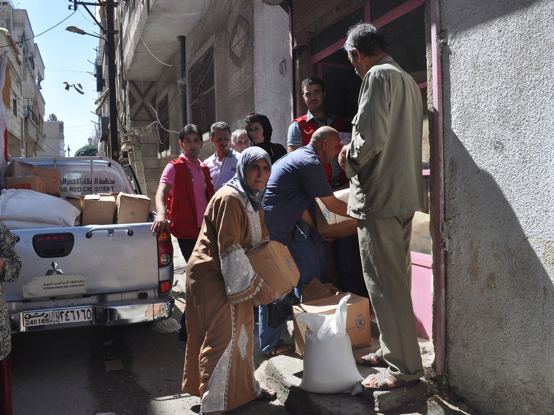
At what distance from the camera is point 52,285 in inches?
140

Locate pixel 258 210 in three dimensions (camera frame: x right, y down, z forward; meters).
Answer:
(-0.11, 0.02, 2.78)

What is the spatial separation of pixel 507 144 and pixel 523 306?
0.79m

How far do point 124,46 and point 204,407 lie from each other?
14527mm

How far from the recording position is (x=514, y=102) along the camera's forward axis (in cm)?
227

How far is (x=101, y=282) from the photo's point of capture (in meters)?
3.68

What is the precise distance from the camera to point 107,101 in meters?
26.8

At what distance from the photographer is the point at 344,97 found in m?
5.39

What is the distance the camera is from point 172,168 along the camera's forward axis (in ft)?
13.8

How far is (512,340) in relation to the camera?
2.32m

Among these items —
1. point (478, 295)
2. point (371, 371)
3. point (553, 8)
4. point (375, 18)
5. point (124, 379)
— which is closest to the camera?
point (553, 8)

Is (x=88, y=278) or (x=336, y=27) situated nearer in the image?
(x=88, y=278)

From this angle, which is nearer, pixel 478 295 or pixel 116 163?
pixel 478 295

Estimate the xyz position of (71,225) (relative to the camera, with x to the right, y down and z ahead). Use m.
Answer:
(-1.74, 0.15, 3.90)

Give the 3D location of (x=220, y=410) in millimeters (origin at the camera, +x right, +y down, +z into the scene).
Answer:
(-330, 1180, 2688)

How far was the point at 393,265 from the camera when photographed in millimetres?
2620

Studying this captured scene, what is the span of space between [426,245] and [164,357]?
239 cm

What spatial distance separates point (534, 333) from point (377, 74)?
1511mm

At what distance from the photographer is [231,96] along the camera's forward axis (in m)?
8.01

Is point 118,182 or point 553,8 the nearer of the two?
point 553,8

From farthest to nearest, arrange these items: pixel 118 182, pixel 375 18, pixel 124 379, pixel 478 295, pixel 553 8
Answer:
pixel 118 182 > pixel 375 18 > pixel 124 379 > pixel 478 295 > pixel 553 8

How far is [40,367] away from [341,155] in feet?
10.0

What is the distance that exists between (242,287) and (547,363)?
1.52 metres
